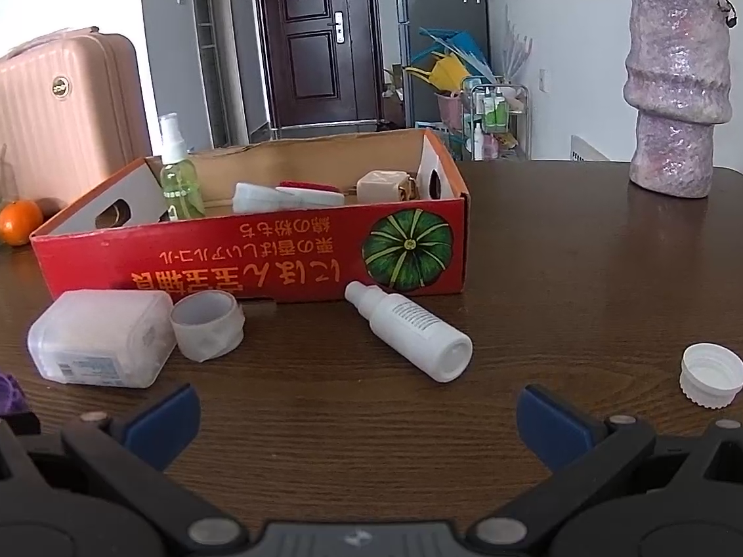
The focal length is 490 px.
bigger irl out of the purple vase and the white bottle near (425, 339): the purple vase
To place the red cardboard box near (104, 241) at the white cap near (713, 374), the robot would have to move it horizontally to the right in the image.
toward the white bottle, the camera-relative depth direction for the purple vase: closer
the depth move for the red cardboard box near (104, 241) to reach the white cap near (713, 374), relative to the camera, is closer
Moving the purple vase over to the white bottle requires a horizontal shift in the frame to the left.
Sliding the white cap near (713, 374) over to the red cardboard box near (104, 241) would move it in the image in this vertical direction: up.
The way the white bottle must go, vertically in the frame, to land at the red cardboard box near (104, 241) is up.
